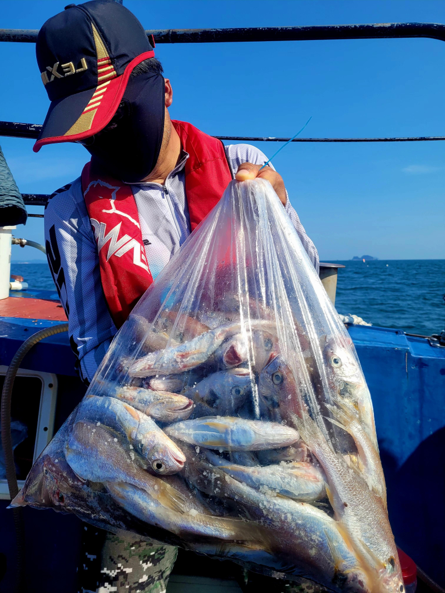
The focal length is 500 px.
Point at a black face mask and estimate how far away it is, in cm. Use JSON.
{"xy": [132, 132], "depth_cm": 69.0}
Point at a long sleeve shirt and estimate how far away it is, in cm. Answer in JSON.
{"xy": [156, 241], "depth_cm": 75.5}
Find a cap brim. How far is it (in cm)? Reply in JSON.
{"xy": [86, 109], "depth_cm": 64.7}
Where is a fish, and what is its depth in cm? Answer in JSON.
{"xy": [179, 520], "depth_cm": 52.0}
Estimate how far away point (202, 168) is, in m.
0.775
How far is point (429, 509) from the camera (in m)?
0.872
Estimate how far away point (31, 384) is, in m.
1.002
